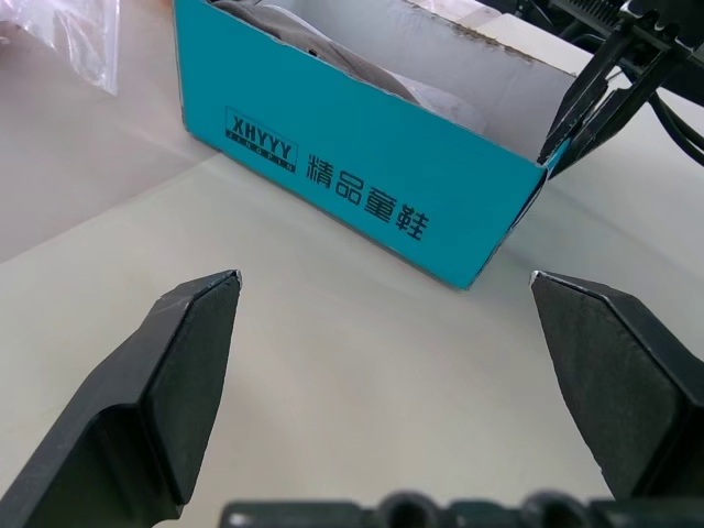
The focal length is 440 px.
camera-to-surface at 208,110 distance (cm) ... 26.5
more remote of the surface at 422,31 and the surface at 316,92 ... surface at 422,31
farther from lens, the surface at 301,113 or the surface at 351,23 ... surface at 351,23
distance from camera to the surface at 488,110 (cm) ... 32.2
